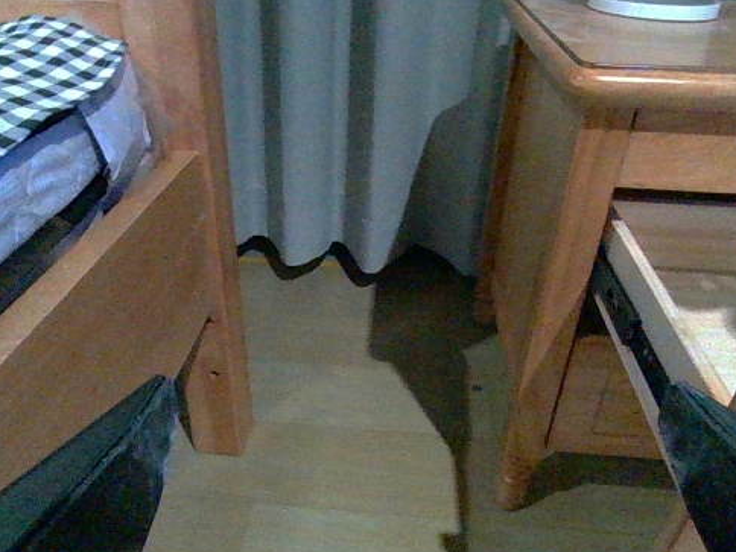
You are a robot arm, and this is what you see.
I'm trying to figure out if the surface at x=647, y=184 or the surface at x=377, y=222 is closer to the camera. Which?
The surface at x=647, y=184.
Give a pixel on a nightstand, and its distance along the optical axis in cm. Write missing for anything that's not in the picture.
x=560, y=130, 49.3 centimetres
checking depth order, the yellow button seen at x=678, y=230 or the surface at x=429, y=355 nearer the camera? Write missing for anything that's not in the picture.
missing
